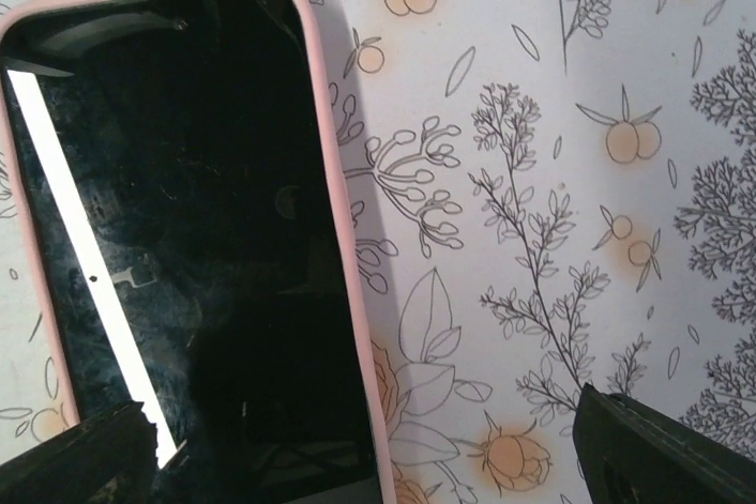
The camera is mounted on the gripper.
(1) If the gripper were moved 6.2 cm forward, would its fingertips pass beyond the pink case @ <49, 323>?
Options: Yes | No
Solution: Yes
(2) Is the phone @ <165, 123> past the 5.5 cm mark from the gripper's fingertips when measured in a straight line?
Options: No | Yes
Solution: Yes
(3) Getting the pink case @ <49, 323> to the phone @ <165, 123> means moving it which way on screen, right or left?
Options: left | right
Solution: right
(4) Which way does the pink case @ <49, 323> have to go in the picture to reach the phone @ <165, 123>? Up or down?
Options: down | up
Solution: up
